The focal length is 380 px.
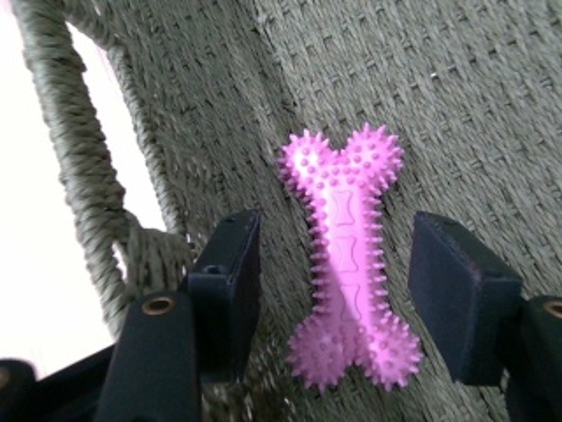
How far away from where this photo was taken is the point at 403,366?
0.16 m

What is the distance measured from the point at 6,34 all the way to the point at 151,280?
257mm

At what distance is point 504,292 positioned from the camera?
0.224ft

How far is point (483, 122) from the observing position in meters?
0.19

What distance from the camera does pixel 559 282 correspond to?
172 mm

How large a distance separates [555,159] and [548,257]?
0.05m

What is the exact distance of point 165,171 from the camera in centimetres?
14.9

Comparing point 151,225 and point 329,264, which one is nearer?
point 329,264

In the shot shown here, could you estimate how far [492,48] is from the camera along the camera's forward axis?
189mm

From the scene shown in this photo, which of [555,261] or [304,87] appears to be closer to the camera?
[555,261]

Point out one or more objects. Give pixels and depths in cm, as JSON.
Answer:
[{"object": "pink spiky bone toy", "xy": [345, 255], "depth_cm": 16.7}]

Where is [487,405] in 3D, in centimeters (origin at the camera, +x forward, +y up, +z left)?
(17.3, -9.1, -9.6)

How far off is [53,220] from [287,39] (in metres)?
0.18

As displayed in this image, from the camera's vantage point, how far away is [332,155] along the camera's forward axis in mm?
175

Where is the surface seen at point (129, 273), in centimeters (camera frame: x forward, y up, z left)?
(9.9, -1.6, 3.9)

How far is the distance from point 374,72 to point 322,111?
0.04 m

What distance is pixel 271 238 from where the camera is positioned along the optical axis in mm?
204

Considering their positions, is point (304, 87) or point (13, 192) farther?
point (13, 192)
